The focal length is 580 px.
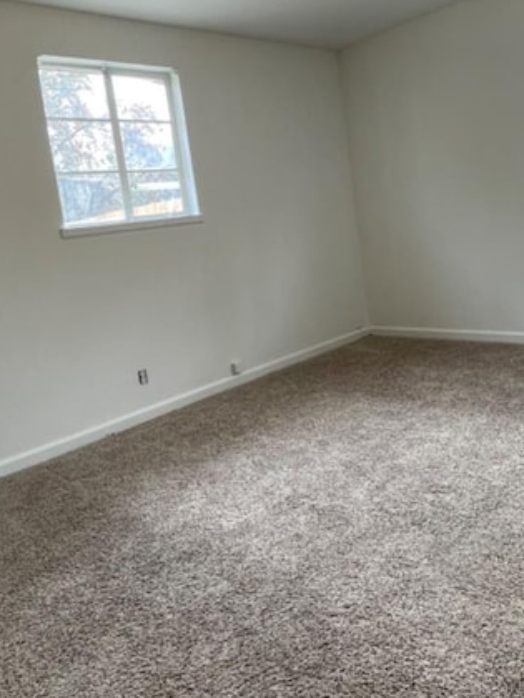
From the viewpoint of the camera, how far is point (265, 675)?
1683mm

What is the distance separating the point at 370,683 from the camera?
160 cm

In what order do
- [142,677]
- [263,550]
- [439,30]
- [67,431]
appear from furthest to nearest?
[439,30]
[67,431]
[263,550]
[142,677]

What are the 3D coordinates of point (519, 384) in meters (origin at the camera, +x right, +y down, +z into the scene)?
(1.61, 0.19, 3.61)

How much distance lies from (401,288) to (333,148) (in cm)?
143

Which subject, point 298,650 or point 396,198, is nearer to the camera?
point 298,650

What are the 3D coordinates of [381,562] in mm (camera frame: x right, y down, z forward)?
(420, 725, 2101)

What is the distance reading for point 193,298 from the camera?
4162 mm

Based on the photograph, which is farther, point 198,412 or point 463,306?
point 463,306

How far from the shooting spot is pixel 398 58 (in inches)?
182

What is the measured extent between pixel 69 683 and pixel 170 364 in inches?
97.1

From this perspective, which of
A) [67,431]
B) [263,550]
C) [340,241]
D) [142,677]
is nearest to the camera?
[142,677]

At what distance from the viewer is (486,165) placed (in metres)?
4.34

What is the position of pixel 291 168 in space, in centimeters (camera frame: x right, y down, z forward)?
(26, -157, 476)

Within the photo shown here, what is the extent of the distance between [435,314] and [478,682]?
3.83m

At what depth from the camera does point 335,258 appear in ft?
17.1

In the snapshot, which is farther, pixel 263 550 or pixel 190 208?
pixel 190 208

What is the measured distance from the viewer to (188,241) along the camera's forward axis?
4.09 metres

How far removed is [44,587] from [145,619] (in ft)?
1.63

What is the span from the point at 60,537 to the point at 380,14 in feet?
13.6

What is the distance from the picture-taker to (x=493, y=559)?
6.63 ft

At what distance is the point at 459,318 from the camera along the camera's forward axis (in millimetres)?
4889

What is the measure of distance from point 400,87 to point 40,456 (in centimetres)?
397
